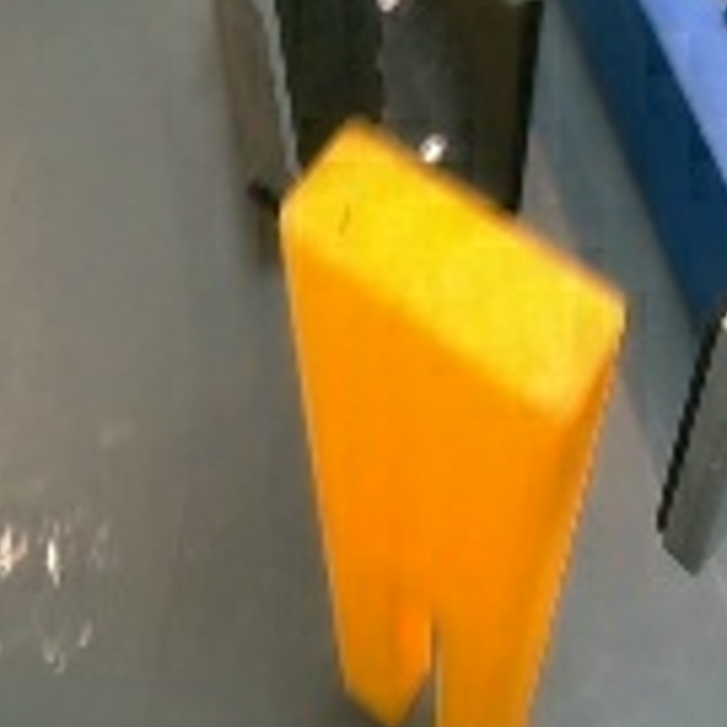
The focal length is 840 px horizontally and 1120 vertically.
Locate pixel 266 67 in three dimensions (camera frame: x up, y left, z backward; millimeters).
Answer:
(87, 37, -345)

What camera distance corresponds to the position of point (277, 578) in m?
0.27

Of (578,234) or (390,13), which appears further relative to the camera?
(390,13)

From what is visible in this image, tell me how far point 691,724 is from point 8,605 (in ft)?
0.70

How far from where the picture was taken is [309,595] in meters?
0.27

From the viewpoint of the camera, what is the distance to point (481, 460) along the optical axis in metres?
0.13

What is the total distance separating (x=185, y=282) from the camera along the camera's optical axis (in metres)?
0.33

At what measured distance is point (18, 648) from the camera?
0.869ft

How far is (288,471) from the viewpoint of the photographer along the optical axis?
28.9 centimetres

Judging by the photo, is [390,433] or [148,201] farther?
[148,201]

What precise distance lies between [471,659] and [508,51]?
0.18 meters

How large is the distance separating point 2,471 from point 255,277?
0.10 meters

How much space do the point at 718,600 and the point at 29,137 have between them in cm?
30.3

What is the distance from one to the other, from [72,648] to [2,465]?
6.0 centimetres

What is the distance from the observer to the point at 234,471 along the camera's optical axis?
290 millimetres

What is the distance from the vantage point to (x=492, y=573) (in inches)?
5.96

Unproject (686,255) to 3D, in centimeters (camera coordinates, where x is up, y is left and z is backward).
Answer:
(3.1, -12.2, -30.9)

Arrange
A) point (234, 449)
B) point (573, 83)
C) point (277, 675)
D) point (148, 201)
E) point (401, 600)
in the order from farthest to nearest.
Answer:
point (573, 83), point (148, 201), point (234, 449), point (277, 675), point (401, 600)

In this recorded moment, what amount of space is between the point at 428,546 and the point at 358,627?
5.9 cm

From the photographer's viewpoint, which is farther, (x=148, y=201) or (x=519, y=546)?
(x=148, y=201)

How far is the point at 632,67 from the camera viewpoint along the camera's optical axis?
0.34m

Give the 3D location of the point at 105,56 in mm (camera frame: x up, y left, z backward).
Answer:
(100, 112, -392)

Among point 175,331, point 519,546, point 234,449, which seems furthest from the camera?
point 175,331
